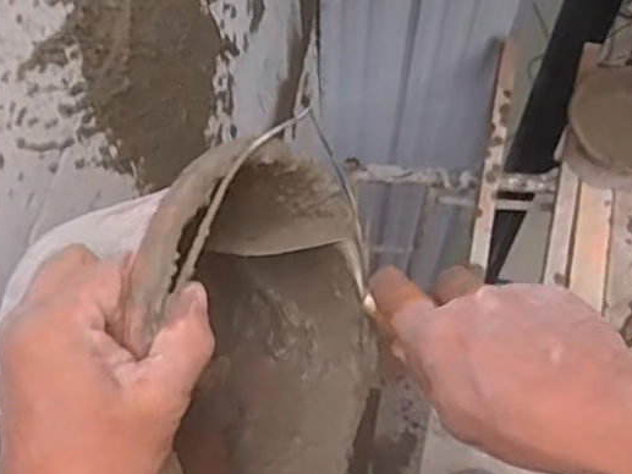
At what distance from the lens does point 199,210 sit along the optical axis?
0.393 metres

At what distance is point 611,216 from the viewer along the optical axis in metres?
1.651

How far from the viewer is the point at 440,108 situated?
7.495ft

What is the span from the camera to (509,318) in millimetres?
376

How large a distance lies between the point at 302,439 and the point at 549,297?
0.226 metres

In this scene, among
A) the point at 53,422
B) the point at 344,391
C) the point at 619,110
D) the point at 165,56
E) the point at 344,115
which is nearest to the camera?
the point at 53,422

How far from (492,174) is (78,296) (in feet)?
4.776

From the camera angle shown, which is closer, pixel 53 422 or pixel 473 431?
pixel 53 422

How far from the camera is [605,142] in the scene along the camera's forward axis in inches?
59.86

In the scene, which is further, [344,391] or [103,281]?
[344,391]

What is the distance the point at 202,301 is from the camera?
36.2 cm

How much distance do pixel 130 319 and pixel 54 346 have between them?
4.5 cm

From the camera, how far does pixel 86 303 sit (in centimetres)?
32.7

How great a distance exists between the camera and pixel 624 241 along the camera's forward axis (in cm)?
160.9

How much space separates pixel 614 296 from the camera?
153.5 centimetres

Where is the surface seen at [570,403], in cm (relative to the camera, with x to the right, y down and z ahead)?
(11.4, 7.5, 34.4)

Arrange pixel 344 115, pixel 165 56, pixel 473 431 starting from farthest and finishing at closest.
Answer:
pixel 344 115, pixel 165 56, pixel 473 431

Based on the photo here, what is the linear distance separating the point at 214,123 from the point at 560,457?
0.868 metres

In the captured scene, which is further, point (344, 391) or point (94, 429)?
point (344, 391)

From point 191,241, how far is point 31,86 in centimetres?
27.4

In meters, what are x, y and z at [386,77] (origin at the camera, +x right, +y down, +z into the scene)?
(0.201, -0.454, 2.165)

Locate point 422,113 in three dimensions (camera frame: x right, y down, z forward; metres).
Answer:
(0.320, -0.374, 2.296)

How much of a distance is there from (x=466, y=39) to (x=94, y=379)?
1.885 m
